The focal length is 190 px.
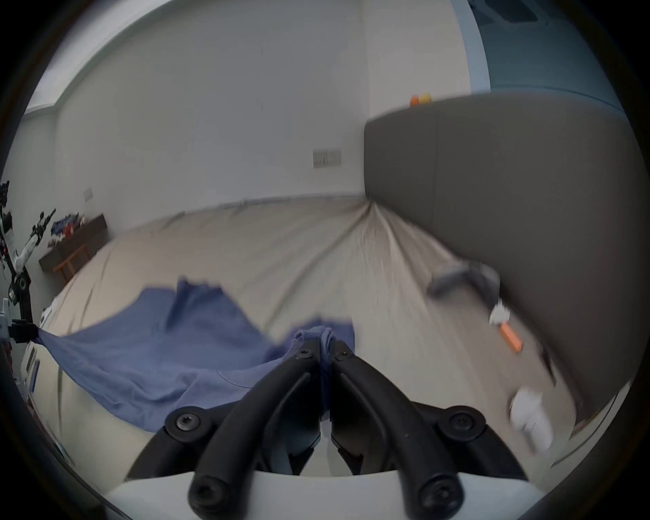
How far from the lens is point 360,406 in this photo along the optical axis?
0.059 metres

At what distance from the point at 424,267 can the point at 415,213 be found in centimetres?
28.9

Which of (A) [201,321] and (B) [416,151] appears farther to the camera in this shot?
(B) [416,151]

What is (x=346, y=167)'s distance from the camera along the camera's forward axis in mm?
1178

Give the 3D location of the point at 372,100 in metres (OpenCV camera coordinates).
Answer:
(0.300, -1.021, 0.941)

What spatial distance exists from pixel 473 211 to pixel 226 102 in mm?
1369

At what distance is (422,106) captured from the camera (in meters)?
0.486

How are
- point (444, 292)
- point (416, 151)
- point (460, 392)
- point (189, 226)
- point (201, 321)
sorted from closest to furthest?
point (460, 392)
point (201, 321)
point (444, 292)
point (416, 151)
point (189, 226)

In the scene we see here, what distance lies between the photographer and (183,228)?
2.883 feet

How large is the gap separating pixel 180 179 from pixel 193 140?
0.913ft

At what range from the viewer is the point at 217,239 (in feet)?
2.359

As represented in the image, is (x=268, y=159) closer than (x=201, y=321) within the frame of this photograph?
No

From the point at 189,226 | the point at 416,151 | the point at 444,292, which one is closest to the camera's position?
the point at 444,292

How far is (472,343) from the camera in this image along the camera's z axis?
27.6 cm

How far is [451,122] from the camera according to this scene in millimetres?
386

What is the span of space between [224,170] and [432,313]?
130.6 cm

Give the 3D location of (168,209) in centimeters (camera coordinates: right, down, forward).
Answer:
(-113.6, -36.6, 108.3)

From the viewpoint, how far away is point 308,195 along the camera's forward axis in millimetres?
1240

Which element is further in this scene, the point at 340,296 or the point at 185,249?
the point at 185,249

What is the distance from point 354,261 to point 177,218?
123.8cm

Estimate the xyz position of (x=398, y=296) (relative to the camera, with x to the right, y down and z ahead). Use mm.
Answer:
(164, 81, 407)

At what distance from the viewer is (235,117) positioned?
896 millimetres

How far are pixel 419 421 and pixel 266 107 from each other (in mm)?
1355
